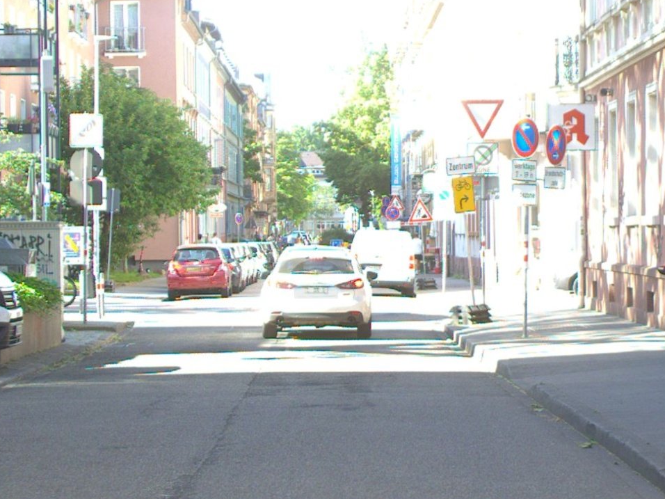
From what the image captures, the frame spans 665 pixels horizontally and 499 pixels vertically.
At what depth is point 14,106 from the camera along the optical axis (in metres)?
71.5

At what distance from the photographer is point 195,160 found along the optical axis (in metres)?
77.7

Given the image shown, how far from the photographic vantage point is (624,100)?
42130 mm

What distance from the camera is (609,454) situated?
57.2 feet

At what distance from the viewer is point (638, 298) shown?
131 ft

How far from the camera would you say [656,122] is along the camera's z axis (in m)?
38.7

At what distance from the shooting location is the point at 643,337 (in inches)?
1328

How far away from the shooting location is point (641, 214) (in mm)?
39808
